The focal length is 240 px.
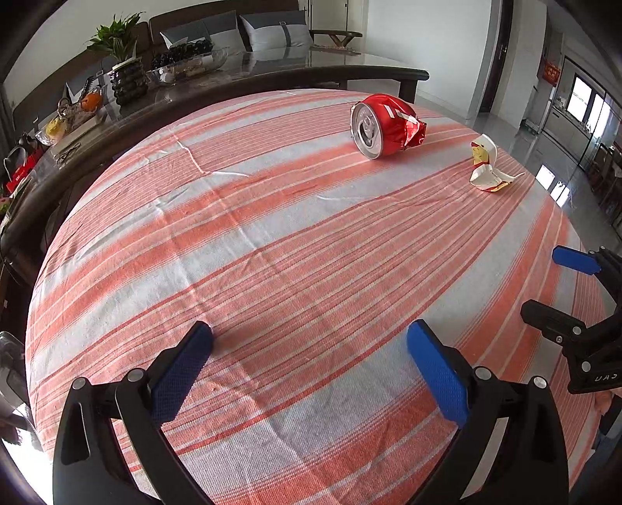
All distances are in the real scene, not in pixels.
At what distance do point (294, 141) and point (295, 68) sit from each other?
311 millimetres

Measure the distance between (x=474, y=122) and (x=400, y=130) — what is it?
249.9 cm

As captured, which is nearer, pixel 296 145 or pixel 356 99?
pixel 296 145

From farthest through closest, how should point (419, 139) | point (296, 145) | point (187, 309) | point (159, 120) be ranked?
point (159, 120), point (296, 145), point (419, 139), point (187, 309)

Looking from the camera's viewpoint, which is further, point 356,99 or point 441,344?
point 356,99

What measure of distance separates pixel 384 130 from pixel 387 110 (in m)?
0.018

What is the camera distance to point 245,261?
136 mm

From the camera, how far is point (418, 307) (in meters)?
0.119

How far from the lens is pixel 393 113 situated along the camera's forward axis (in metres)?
0.158

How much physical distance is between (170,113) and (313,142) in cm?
26.9

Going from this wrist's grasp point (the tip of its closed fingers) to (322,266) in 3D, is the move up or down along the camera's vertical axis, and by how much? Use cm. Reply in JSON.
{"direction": "up", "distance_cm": 3.1}

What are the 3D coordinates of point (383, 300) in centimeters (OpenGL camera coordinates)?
(3.9, -2.1, -12.2)

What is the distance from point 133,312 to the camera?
0.113 meters

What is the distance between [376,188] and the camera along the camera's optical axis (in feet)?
0.583

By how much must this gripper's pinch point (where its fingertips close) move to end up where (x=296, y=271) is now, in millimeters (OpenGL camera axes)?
(-7, 29, -2)

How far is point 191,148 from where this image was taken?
0.223 meters

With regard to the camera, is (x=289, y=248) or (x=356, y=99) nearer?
(x=289, y=248)

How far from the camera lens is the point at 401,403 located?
90 millimetres

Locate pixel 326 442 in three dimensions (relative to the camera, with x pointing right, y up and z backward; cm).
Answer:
(0.7, -7.9, -8.1)

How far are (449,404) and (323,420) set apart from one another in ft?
0.176

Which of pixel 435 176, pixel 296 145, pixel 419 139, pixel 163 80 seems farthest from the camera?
pixel 163 80

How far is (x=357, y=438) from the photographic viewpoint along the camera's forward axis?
0.267 ft

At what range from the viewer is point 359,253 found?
5.51 inches

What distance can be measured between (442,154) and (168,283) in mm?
290

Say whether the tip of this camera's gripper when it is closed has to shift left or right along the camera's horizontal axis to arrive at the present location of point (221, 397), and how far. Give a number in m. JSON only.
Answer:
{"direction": "left", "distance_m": 0.041}

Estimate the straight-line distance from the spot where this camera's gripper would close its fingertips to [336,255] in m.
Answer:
0.041

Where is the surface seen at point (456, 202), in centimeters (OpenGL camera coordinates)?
(12.5, 5.0, -17.3)
